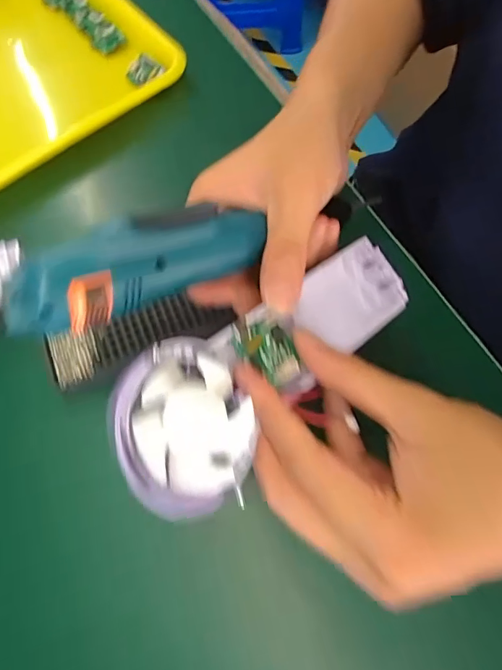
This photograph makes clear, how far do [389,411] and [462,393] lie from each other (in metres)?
0.158

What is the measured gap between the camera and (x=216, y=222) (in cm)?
21.3

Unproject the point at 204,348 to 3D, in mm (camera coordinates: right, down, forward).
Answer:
(-24, 3, 216)

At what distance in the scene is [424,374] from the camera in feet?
1.155

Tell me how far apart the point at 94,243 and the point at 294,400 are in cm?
11.6

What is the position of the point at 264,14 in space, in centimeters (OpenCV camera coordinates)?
(4.0, -92.2, 110.9)

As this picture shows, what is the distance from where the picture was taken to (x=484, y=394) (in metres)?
0.346

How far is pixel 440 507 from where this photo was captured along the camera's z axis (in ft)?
0.643

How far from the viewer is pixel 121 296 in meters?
0.190

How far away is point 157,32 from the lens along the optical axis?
351 millimetres

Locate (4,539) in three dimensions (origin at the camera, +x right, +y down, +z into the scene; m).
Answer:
(-0.224, 0.170, 0.431)

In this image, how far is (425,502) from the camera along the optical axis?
0.195m

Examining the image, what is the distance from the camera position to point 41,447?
0.482m

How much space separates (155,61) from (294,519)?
0.357m

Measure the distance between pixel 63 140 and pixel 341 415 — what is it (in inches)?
11.03

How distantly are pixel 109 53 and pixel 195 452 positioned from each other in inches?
14.58

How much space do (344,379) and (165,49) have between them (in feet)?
1.043

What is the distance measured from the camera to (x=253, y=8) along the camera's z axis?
1.092m
